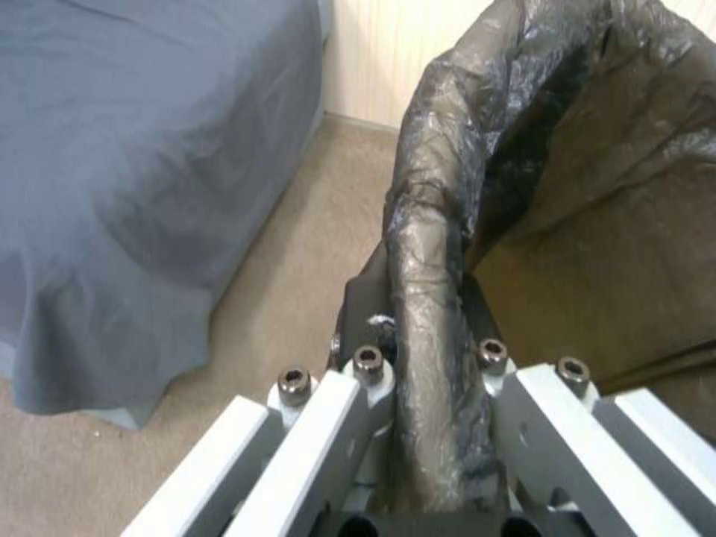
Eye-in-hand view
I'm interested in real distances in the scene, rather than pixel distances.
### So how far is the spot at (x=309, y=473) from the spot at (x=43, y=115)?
51.5 cm

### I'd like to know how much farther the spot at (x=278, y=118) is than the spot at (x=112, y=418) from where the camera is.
12.3 cm

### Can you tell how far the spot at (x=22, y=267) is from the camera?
31.5 cm

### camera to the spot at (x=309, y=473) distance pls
7.0 cm

